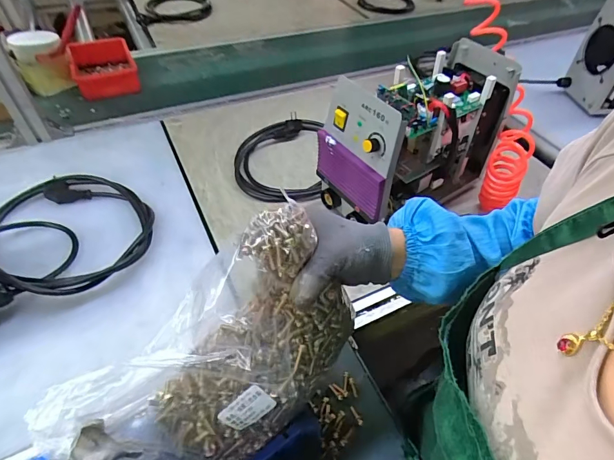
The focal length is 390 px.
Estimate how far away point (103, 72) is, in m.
0.935
